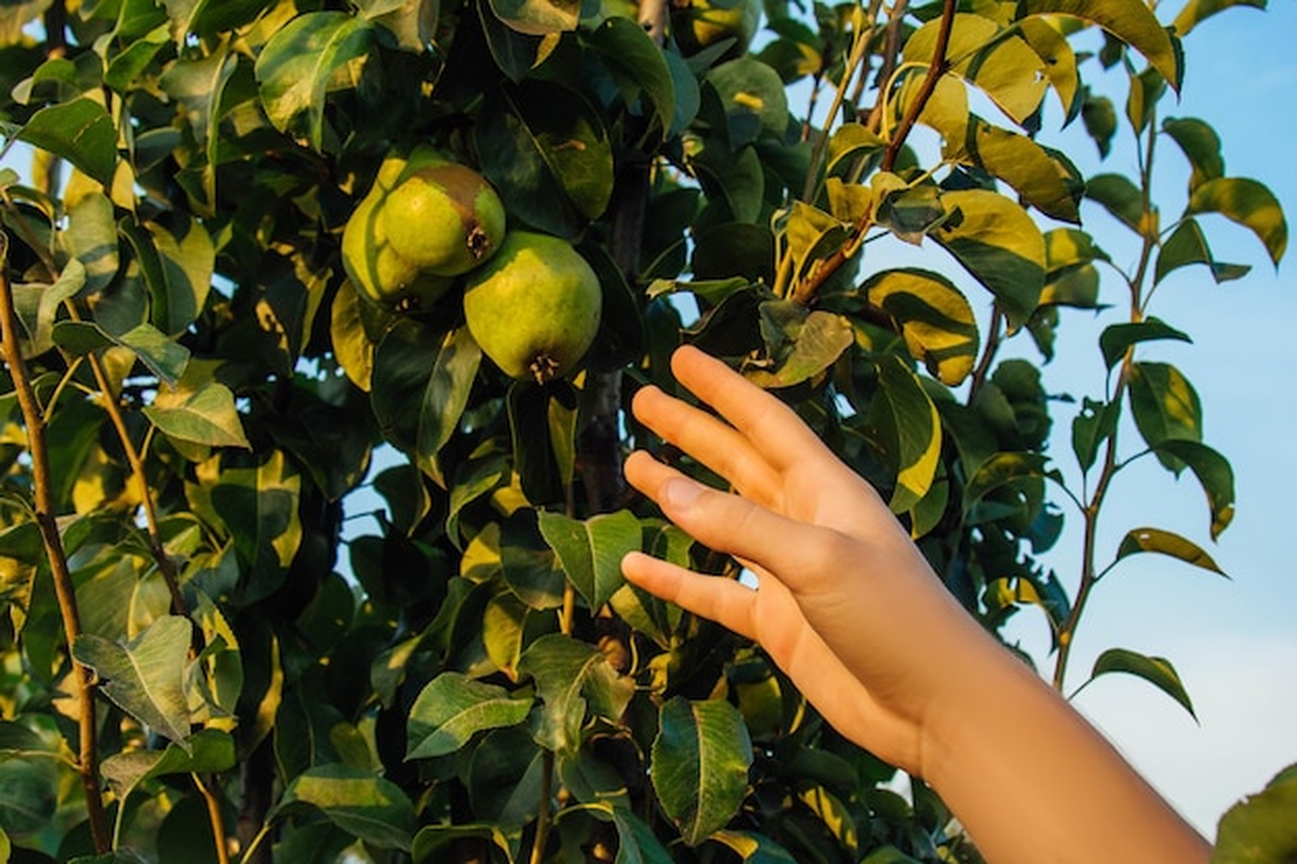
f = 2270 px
| point (143, 231) distance from the green pear @ (533, 307) | 24.4 cm |
| estimated depth of the green pear @ (533, 307) | 105.3 cm |
| camera depth of point (143, 231) | 117.3 cm |
| point (883, 620) depth | 79.8 cm |
| distance from camera to point (245, 315) | 126.5 cm |
